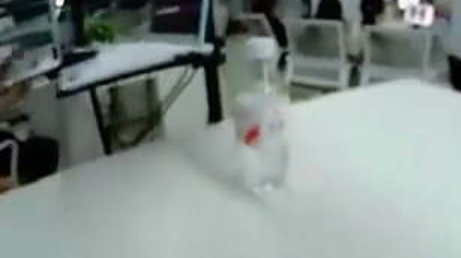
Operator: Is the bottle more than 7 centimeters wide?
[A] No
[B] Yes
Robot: [A] No
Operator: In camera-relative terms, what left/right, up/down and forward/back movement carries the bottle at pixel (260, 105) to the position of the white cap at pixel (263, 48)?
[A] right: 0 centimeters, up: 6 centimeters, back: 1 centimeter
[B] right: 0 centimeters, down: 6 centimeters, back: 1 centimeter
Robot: [A] right: 0 centimeters, up: 6 centimeters, back: 1 centimeter
